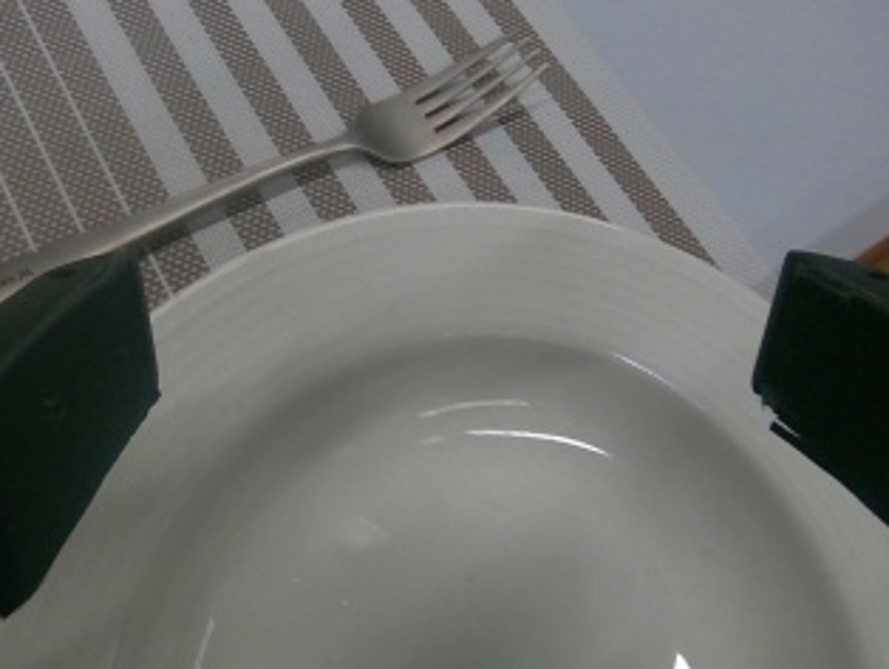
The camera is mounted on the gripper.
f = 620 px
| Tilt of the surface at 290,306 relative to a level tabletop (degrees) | 21 degrees |
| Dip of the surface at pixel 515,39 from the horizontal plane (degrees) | 0 degrees |
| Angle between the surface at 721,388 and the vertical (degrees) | 73 degrees |
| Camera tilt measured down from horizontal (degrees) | 67 degrees |
